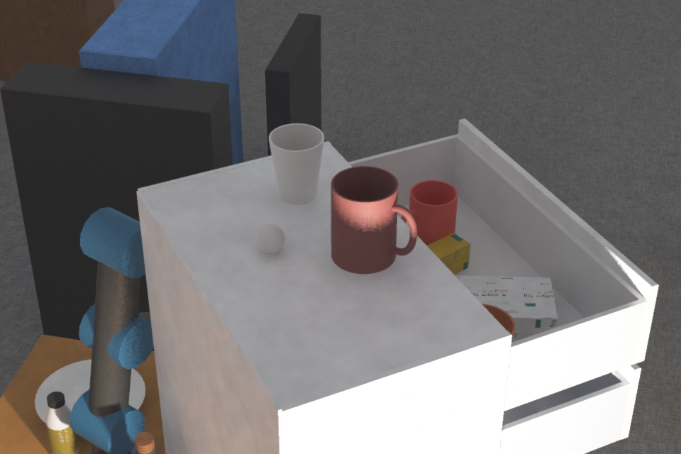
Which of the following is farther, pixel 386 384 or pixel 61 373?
pixel 61 373

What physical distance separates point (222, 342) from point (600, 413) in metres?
0.56

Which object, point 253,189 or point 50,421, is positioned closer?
point 253,189

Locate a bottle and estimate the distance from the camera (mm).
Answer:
(59, 425), 2087 mm

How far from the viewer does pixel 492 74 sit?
16.904 ft

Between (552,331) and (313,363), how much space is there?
0.33 m

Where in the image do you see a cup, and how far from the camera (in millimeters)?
[296, 161], 1691 millimeters

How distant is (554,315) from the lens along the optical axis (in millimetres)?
1706

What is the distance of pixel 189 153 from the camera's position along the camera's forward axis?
3.18 m

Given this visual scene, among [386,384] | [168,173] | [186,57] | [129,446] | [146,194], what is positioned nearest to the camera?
[386,384]

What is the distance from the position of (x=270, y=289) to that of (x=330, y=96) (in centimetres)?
346.3

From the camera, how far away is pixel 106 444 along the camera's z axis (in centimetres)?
197.9

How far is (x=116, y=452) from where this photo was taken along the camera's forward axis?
2.00 m

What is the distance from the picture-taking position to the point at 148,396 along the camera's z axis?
228.2 centimetres

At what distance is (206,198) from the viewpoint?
175.8 cm

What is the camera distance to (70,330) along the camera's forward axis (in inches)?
143.55

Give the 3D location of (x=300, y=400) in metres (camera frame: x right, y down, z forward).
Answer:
(-0.047, 0.202, 1.406)

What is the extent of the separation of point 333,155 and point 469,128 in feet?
0.80

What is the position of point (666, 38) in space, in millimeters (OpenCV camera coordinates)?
(1472, -851, 5440)
